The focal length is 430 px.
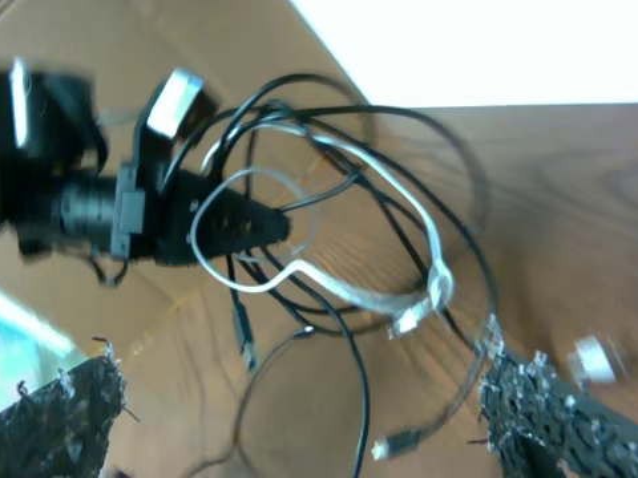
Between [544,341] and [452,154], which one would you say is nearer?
[544,341]

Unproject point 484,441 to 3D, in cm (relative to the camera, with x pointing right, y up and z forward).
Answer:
(11.7, -14.4, 31.5)

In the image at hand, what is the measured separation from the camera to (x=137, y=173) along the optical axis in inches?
10.22

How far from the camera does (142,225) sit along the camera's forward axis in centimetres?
25.9

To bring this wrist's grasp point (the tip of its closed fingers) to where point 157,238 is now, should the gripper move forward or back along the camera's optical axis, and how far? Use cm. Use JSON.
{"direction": "forward", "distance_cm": 18.3}

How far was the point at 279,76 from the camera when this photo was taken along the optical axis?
0.866 m

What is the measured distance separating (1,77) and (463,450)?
1.356 ft

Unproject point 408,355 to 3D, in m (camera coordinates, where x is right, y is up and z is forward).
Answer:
(0.084, -0.110, 0.414)

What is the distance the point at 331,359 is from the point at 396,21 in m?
0.499

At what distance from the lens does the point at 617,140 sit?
43.0 centimetres

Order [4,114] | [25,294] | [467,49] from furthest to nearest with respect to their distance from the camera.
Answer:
[25,294] > [467,49] > [4,114]

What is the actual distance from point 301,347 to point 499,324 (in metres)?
0.244

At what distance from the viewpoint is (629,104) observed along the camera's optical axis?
45.3 cm

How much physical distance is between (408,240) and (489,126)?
0.203m

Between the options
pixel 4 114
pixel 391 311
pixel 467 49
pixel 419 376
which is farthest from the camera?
pixel 467 49

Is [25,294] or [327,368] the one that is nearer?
[327,368]

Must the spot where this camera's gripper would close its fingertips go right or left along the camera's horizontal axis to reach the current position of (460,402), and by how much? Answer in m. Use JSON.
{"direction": "right", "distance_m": 0.118}

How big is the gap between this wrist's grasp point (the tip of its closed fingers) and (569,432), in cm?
5.2

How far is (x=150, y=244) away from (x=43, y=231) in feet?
0.282

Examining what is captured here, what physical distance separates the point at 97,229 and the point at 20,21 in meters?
0.647

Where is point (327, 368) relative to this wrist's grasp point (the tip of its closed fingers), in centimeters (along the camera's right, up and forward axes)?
(1.6, -10.8, 38.1)

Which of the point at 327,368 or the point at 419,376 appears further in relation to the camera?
the point at 327,368

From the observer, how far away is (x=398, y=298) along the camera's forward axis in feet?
1.573

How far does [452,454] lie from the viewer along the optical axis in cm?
32.3

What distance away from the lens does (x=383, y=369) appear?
423 millimetres

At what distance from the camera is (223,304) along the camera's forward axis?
76.6 centimetres

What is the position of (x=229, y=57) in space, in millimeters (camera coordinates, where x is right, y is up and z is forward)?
(-174, 351, 821)
